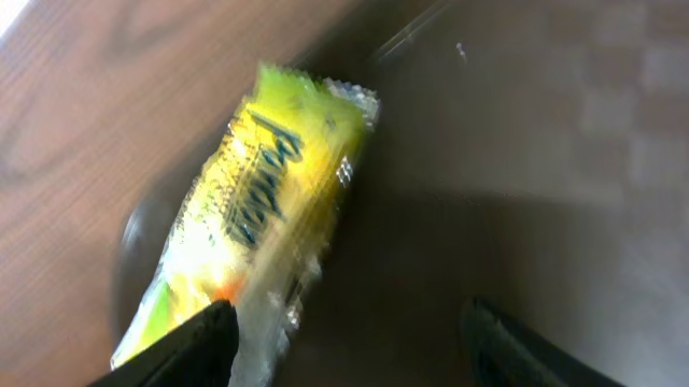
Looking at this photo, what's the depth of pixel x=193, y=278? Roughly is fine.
112 millimeters
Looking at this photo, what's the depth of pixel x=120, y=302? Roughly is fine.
147 millimeters
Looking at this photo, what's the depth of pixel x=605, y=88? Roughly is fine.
96 millimeters
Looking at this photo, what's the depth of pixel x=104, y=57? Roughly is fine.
185 millimeters
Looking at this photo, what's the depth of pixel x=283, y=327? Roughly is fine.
117 millimeters
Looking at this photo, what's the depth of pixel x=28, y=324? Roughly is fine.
174 millimeters
